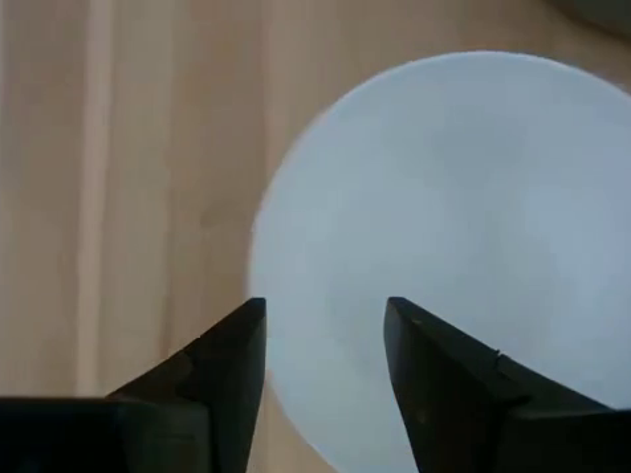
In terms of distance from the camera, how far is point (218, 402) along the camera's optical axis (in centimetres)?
5.9

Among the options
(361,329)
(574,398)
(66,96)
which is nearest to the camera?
(574,398)

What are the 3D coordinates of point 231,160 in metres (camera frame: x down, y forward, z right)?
(-0.038, 0.214, -0.043)

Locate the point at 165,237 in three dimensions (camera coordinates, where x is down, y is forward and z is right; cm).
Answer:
(0.1, 20.9, -7.5)

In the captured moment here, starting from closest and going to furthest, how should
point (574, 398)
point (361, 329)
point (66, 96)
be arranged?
point (574, 398) → point (361, 329) → point (66, 96)

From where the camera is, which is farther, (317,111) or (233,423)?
(317,111)

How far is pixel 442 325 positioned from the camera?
0.09 m

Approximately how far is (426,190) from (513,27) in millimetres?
101

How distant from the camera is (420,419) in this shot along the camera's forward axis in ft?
0.28

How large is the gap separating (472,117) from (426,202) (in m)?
0.04

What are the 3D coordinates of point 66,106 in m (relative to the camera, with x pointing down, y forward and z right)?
(-0.068, 0.216, -0.130)

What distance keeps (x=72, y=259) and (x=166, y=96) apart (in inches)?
3.77

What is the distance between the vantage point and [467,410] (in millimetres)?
67

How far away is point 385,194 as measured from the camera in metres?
0.20

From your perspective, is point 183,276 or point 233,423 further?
point 183,276

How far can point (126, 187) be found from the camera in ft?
0.69

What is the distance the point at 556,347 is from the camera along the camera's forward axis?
7.55 inches

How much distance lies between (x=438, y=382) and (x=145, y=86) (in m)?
0.21

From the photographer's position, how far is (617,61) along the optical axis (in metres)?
0.22

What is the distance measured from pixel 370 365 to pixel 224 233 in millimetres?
93

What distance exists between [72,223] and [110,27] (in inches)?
4.21

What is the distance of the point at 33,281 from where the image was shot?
205mm

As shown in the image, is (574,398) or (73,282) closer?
(574,398)
